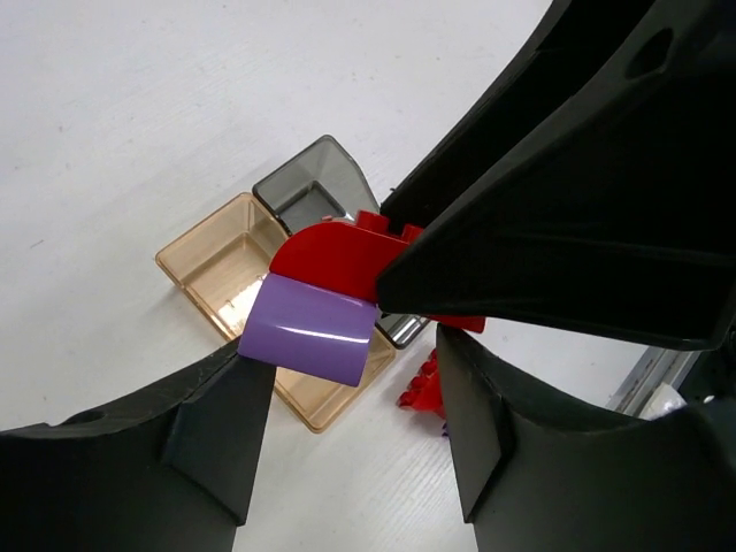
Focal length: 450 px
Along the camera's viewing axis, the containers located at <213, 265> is 14.3 inches out.
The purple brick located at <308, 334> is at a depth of 4.5 inches.
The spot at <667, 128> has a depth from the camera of 3.3 inches.
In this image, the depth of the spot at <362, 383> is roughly 14.3 inches.
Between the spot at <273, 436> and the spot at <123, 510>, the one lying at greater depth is the spot at <273, 436>.
